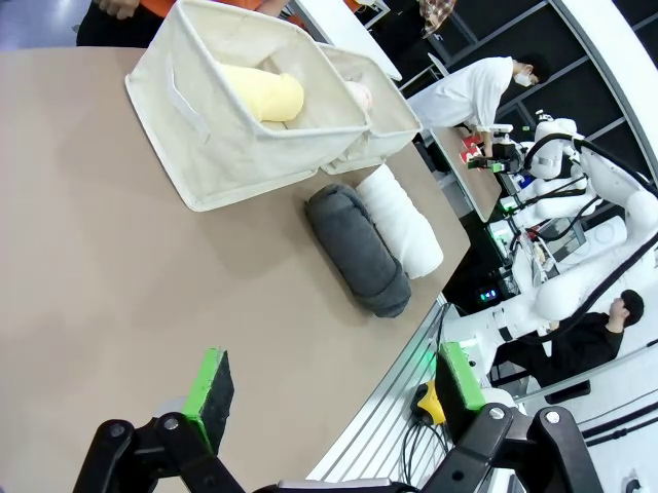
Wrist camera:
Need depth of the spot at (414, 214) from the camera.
660 millimeters
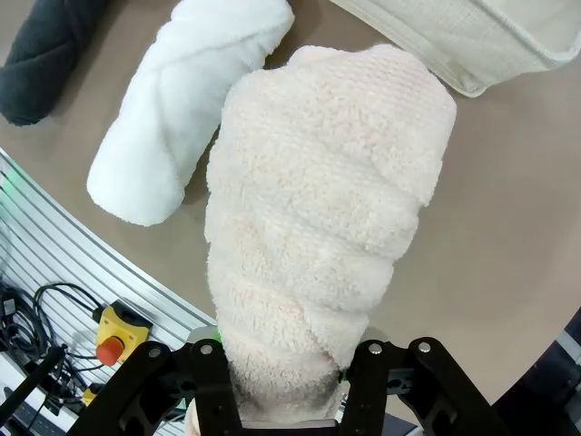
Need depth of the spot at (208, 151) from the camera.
281 millimeters
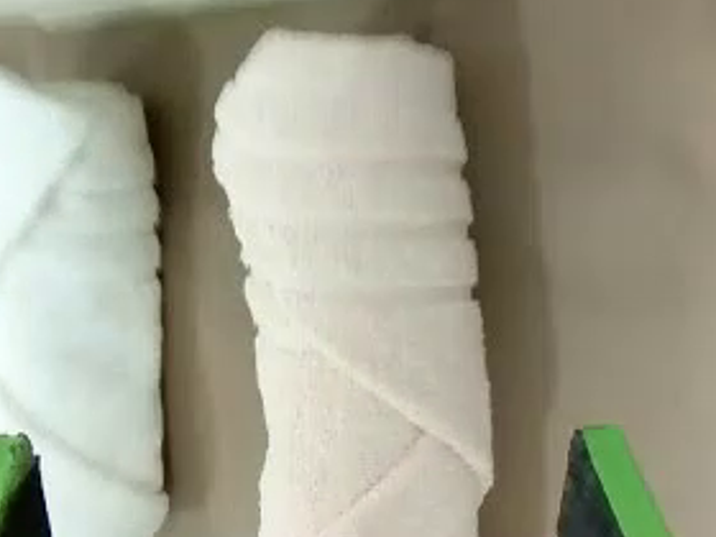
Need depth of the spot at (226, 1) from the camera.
359 millimeters
